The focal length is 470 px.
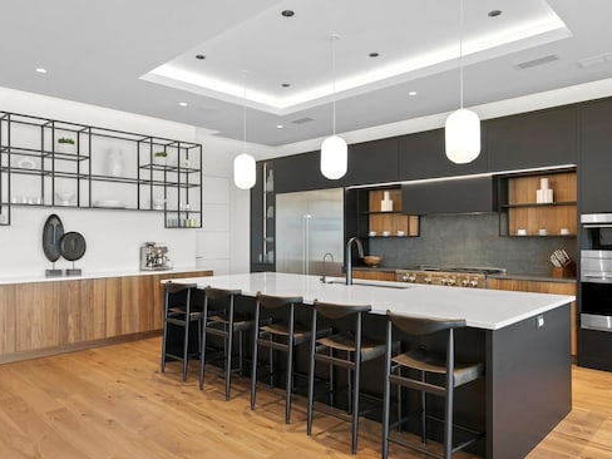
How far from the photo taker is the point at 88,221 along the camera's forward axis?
18.9 ft

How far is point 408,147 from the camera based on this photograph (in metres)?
5.90

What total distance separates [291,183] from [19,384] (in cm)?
450

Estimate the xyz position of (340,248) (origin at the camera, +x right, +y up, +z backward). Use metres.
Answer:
(0.48, -0.27, -6.53)

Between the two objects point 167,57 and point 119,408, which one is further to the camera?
point 167,57

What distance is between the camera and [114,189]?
6033mm

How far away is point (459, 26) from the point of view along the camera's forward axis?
3857 millimetres

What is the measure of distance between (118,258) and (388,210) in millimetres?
3620

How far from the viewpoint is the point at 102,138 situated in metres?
5.94

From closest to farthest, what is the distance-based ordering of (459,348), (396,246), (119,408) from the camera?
(459,348)
(119,408)
(396,246)

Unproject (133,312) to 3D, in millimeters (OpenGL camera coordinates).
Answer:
(-2036, -986, -5520)

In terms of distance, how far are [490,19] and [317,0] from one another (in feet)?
4.59

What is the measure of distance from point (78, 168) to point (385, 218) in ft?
13.2

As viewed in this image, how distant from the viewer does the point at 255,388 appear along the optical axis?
3402 mm

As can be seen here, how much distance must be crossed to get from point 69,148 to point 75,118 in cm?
39

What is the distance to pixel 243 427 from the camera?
120 inches

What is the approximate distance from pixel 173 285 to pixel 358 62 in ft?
9.14

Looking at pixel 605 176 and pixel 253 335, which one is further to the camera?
pixel 605 176

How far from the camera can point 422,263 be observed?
249 inches

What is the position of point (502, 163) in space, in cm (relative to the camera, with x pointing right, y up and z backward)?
(212, 71, -507)

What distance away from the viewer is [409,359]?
8.41 feet

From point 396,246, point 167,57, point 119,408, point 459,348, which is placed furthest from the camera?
point 396,246

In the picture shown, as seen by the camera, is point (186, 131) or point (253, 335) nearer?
point (253, 335)
